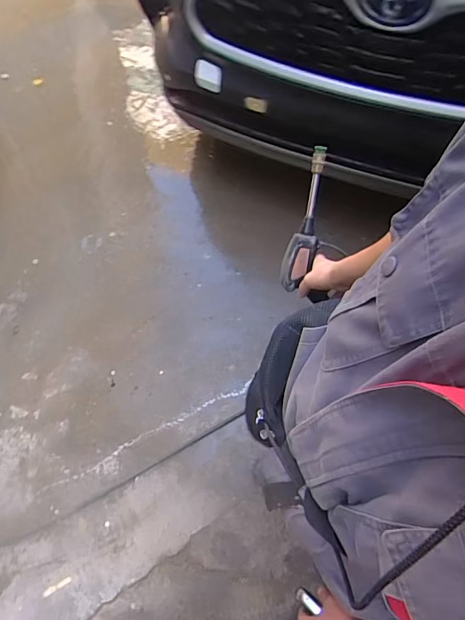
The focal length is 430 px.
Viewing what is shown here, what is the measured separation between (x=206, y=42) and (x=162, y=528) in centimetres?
154.9

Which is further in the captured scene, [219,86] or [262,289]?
[262,289]

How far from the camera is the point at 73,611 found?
1349mm

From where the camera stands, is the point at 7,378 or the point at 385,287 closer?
the point at 385,287

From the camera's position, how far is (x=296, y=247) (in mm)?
831

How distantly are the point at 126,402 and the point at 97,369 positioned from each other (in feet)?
0.577

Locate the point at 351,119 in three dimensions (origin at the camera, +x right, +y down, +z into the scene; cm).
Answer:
(36.7, -58.9, 132.6)

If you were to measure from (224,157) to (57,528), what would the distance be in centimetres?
152.2

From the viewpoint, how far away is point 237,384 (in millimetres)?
1583

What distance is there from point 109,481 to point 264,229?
114.4 cm

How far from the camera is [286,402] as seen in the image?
527mm

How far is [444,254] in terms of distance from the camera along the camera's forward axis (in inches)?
11.42

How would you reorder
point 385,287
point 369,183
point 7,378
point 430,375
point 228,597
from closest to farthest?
point 430,375 → point 385,287 → point 228,597 → point 369,183 → point 7,378

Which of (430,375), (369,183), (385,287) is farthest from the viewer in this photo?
(369,183)

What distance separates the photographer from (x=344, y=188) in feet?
5.590

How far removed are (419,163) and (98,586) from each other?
169.2 cm

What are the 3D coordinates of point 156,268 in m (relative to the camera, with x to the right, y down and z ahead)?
(-0.326, -0.180, 1.843)

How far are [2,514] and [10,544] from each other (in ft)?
0.330

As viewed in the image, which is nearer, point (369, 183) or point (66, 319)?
point (369, 183)

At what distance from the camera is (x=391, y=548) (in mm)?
282

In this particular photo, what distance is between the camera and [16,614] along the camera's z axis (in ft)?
4.488

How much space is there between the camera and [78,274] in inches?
72.01

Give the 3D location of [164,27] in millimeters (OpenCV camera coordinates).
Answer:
(-241, -1001, 1519)
